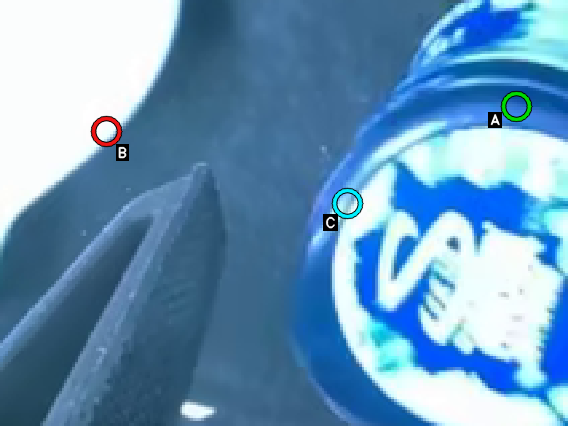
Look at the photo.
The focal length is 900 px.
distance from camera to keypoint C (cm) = 11.1
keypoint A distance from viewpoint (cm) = 10.5
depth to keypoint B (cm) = 18.2
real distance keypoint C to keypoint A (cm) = 2.4
